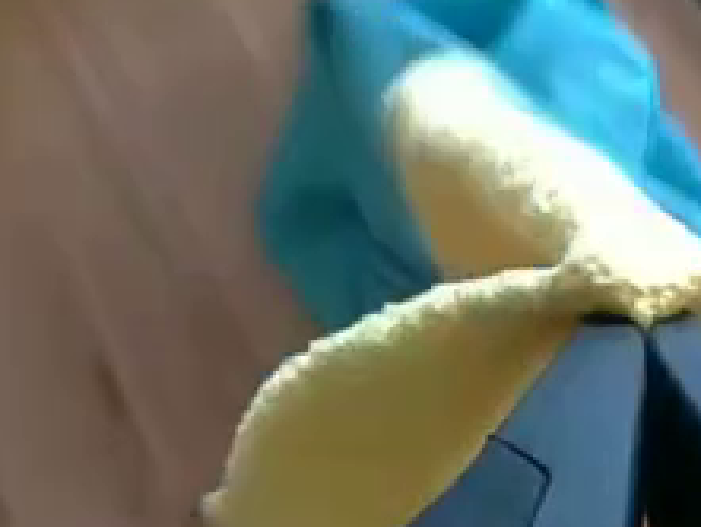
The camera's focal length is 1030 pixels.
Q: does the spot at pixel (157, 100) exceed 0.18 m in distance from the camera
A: yes
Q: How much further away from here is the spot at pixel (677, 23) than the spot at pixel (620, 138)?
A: 0.055 m
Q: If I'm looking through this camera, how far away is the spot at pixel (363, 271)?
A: 0.357 m
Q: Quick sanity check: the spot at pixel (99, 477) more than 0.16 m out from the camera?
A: yes
